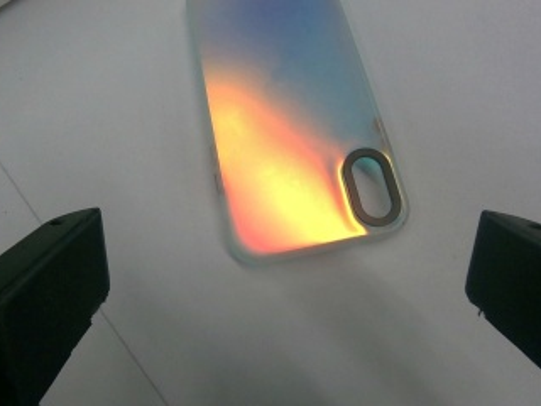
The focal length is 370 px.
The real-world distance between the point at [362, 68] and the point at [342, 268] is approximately 3.8 inches.
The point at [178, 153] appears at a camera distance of 6.6 inches.
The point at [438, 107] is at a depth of 6.7 inches.
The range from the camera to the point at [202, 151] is 6.6 inches.
